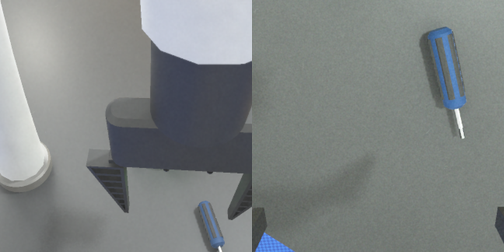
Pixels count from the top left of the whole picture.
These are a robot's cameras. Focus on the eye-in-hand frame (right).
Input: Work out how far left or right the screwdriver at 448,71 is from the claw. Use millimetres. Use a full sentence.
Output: The side-to-side move that centers the gripper on the screwdriver at 448,71 is 53 mm right.
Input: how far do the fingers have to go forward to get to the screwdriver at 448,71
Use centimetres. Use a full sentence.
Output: Along where the gripper points, the separation between its tips and the screwdriver at 448,71 is 11.6 cm.
